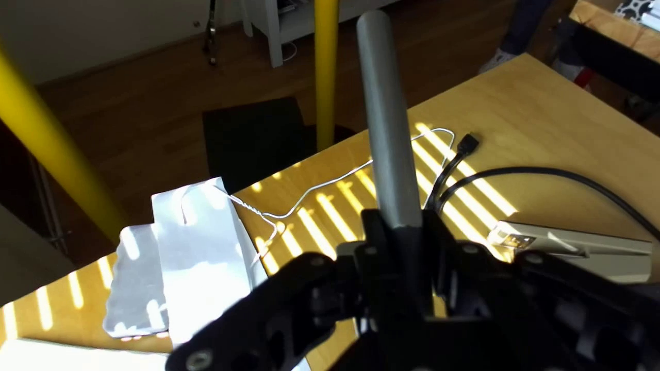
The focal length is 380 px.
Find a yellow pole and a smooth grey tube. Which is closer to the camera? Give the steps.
Yellow pole: at (26, 115), depth ≈ 57.0 cm
Smooth grey tube: at (397, 194), depth ≈ 15.3 cm
Comparison: 15.3 < 57.0
Answer: smooth grey tube
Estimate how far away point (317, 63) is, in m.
1.068
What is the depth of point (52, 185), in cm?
141.0
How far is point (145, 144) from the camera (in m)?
1.529
